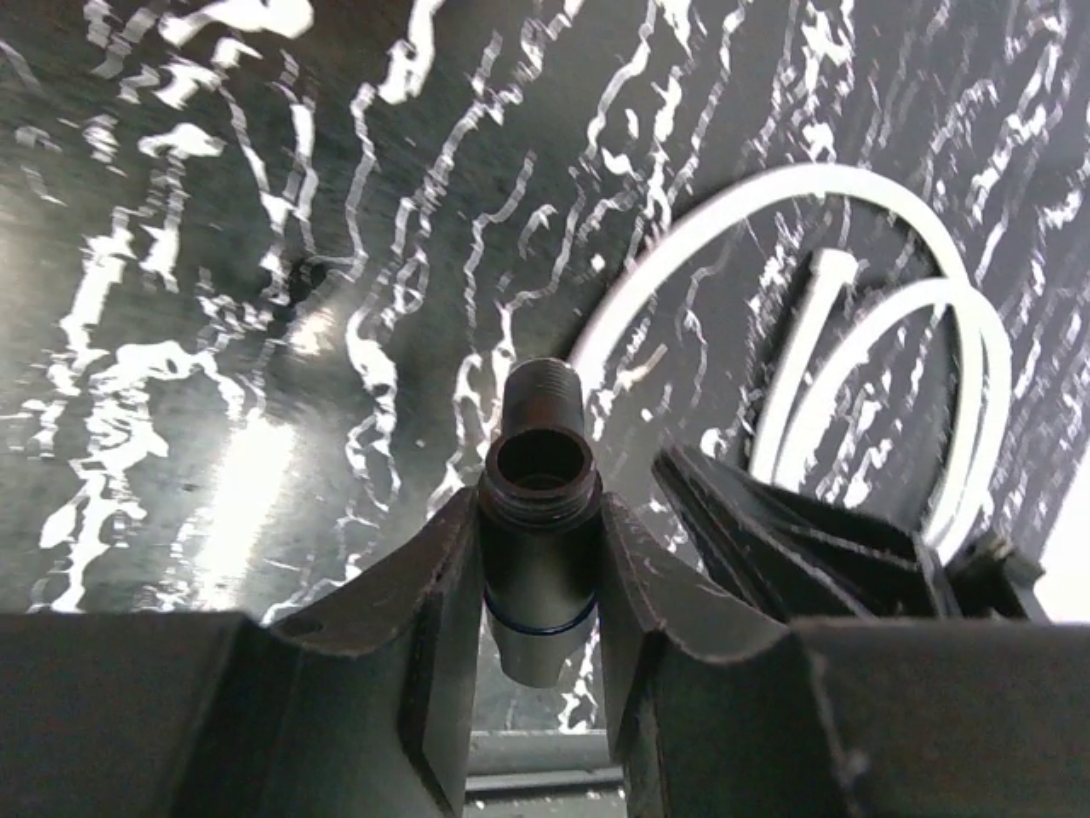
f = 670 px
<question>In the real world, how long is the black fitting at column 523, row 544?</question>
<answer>approx. 3.0in</answer>
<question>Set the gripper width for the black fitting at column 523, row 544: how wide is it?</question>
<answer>approx. 0.9in</answer>
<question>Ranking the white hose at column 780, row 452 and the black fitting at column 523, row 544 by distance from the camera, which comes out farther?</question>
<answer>the white hose</answer>
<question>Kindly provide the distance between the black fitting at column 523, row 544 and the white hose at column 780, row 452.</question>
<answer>approx. 13.9in</answer>
